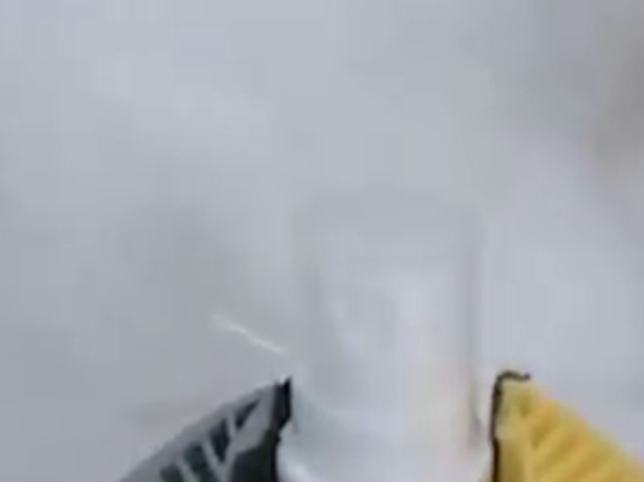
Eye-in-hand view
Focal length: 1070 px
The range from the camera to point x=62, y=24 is 8.4 inches.
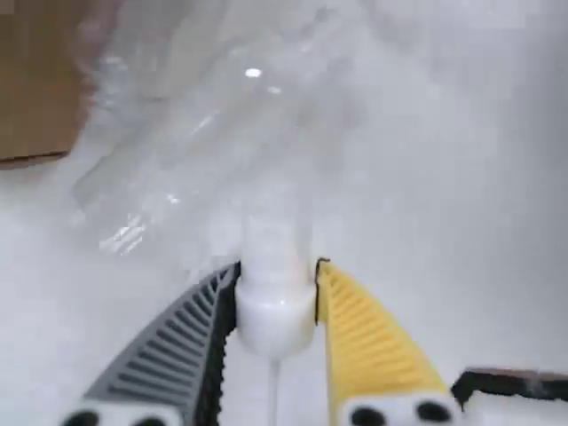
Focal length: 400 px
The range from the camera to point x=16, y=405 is 8.5 inches.
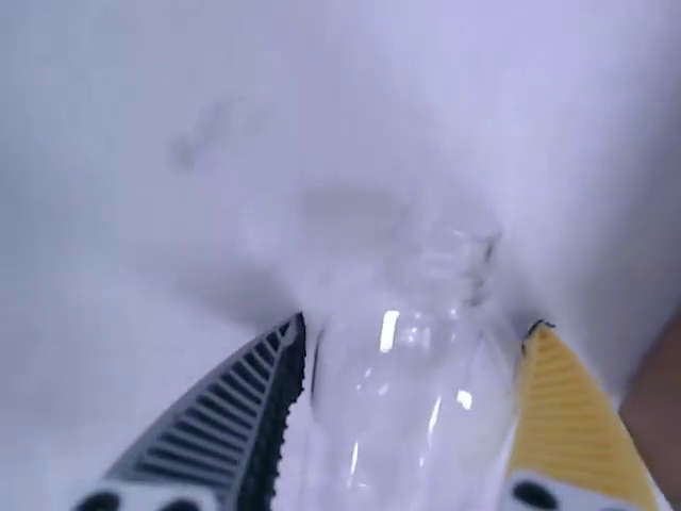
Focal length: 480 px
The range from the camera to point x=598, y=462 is 3.3 inches.
